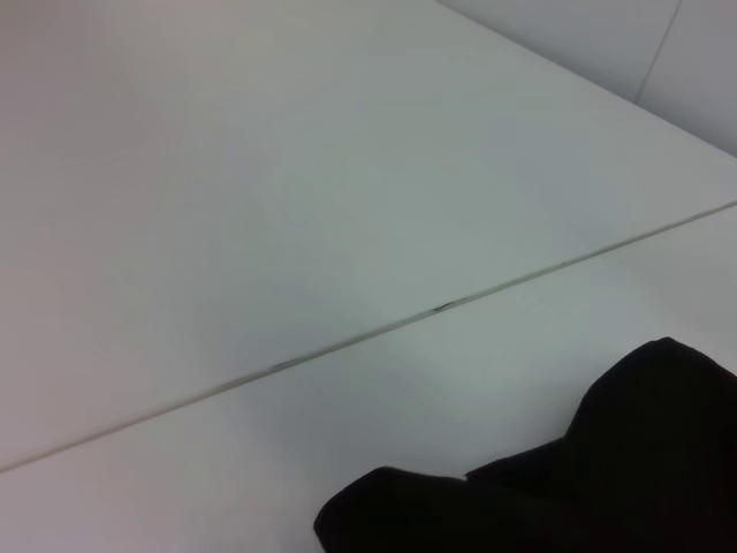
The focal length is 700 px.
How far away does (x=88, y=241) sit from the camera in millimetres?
392

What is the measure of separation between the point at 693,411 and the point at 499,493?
4.51 inches

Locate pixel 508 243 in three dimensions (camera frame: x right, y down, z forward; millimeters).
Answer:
(103, -26, 488)

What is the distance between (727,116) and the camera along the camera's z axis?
0.74 metres

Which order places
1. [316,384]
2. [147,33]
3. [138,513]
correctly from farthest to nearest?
[147,33]
[316,384]
[138,513]

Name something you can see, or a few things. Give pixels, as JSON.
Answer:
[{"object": "shirt", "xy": [599, 485]}]

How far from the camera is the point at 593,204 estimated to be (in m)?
0.56

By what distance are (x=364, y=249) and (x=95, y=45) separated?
34.1 centimetres

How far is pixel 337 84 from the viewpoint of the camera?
2.153ft

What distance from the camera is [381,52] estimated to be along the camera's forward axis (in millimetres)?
754

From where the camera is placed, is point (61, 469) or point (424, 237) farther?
point (424, 237)

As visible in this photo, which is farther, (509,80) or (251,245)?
(509,80)

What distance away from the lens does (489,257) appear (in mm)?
467

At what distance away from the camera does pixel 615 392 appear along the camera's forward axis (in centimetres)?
31.0

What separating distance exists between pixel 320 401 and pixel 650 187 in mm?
417

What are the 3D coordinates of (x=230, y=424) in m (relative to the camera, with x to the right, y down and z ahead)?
(-0.057, 0.063, 0.309)

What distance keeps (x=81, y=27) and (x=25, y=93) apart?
0.15 m

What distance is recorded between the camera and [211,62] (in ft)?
2.08
